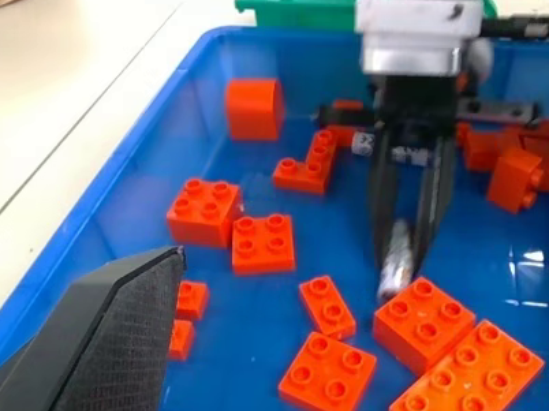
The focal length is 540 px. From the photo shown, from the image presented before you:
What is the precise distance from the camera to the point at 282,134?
34.4 centimetres

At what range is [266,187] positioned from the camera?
1.007 feet

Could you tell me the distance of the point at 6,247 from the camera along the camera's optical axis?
0.971ft

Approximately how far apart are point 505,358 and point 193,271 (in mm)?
148

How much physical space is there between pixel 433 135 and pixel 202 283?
13.1 cm

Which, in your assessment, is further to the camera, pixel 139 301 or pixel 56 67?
pixel 56 67

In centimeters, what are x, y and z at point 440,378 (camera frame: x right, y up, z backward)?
(6.4, -6.7, -20.1)

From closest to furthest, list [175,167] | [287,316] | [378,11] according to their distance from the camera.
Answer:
1. [378,11]
2. [287,316]
3. [175,167]

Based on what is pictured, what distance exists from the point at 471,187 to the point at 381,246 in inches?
3.04

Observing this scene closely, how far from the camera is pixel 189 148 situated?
303mm

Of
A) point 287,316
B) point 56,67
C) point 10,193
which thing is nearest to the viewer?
point 287,316

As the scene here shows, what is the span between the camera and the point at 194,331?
24.0 cm

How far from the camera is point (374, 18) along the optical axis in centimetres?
20.8

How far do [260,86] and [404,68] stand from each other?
13.3 cm

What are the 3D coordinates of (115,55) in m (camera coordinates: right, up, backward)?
(-0.130, 0.123, -0.455)

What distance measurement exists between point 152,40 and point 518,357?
0.389 m

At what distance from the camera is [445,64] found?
0.210m

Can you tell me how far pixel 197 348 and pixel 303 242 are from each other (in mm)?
77

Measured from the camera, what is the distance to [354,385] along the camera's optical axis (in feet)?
0.670

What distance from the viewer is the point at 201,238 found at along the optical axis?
0.273m

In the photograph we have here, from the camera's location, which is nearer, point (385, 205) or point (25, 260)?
point (385, 205)

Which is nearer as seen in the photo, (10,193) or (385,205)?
(385,205)

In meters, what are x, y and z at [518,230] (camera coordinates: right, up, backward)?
(0.124, -0.013, -0.264)
